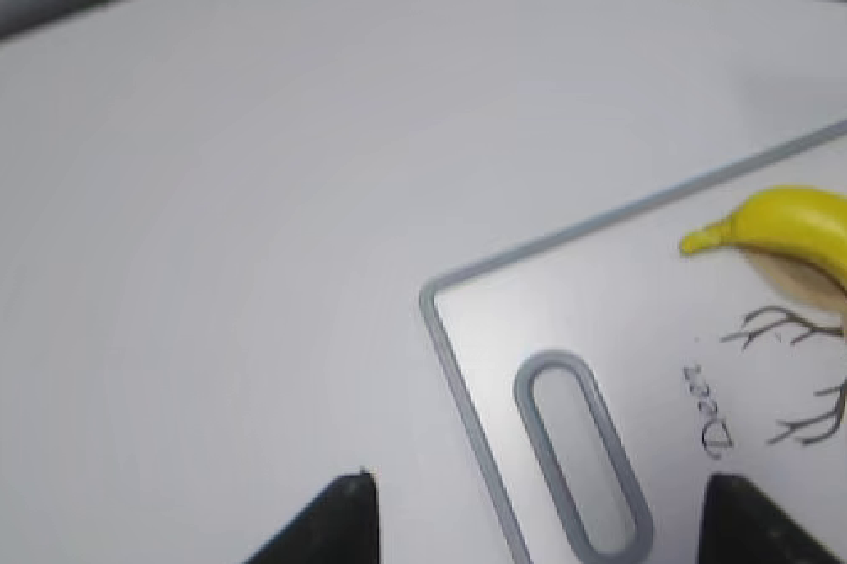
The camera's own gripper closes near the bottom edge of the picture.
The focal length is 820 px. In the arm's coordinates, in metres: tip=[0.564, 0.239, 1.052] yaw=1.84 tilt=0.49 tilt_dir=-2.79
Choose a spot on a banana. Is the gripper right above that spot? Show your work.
Banana: pixel (832, 233)
Going straight down, the gripper lands at: (551, 461)
Error right in the image ~ 0.124 m
Error up in the image ~ 0.104 m
Image right, in the arm's axes = (cos(yaw), sin(yaw)) = (cos(1.84), sin(1.84)) = (-0.266, 0.964)
Image up, in the arm's axes = (-sin(yaw), cos(yaw)) = (-0.964, -0.266)
Move = error right * image right + error up * image up = 0.124 * (-0.266, 0.964) + 0.104 * (-0.964, -0.266) = (-0.133, 0.092) m
Goal = tip + move = (0.564, 0.239) + (-0.133, 0.092) = (0.431, 0.331) m
Distance to move = sqrt((-0.133)**2 + 0.092**2) = 0.162 m
Lined up (within 0.02 m)? 0.162 >= 0.02, so no
